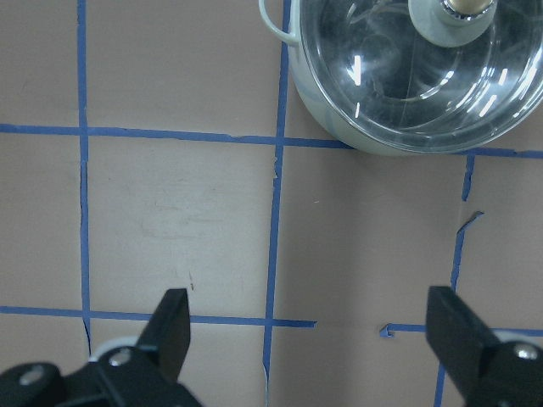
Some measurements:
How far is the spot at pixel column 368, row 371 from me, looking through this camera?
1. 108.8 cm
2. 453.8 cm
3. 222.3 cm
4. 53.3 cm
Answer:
4.
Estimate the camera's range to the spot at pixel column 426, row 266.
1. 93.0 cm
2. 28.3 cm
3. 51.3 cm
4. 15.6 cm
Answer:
3.
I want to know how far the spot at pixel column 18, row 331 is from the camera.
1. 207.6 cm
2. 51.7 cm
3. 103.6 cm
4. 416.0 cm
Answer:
2.
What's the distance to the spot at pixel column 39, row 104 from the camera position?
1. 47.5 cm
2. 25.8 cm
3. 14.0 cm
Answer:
1.
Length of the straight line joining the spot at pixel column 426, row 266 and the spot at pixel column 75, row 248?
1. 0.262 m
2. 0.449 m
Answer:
2.
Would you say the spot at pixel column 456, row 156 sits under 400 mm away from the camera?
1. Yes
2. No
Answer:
2.
